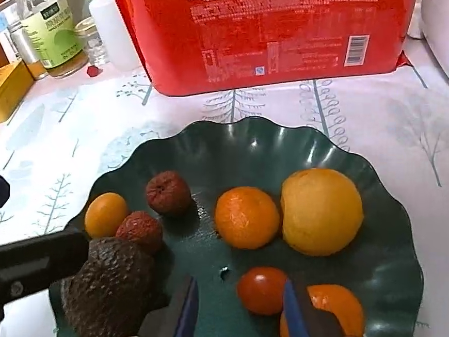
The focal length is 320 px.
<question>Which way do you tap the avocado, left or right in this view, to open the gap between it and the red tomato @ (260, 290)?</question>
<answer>Left</answer>
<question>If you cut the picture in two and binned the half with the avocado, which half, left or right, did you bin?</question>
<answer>Left</answer>
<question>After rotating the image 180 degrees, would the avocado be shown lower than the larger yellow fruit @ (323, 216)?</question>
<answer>No</answer>
